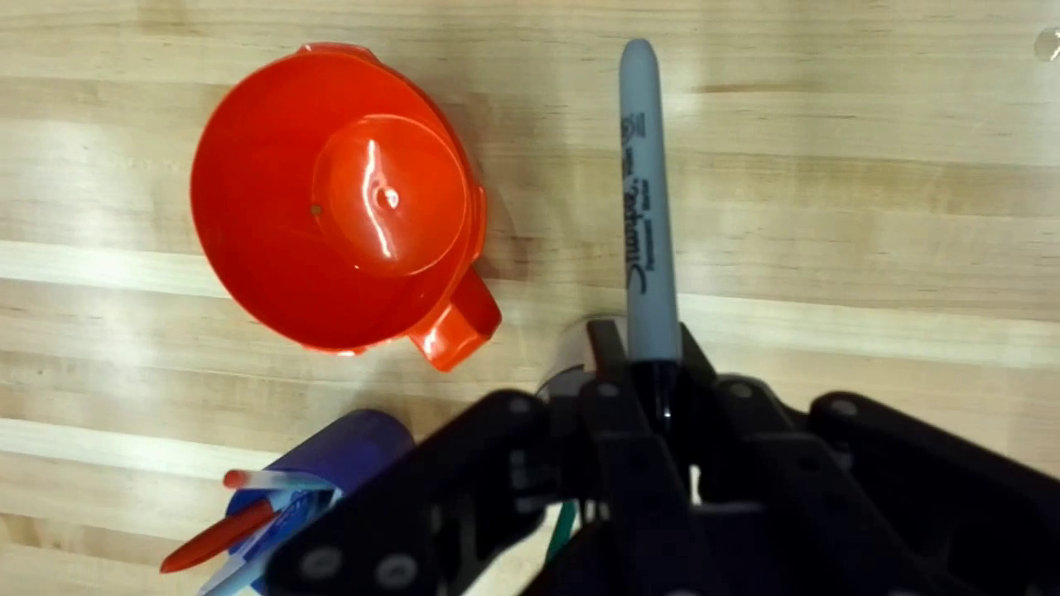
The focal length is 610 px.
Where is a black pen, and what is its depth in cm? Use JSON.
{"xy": [651, 199], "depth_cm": 16.7}
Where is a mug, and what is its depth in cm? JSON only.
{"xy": [256, 207], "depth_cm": 32.2}
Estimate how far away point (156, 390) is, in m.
0.415
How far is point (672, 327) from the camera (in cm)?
15.3
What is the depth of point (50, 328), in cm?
41.3
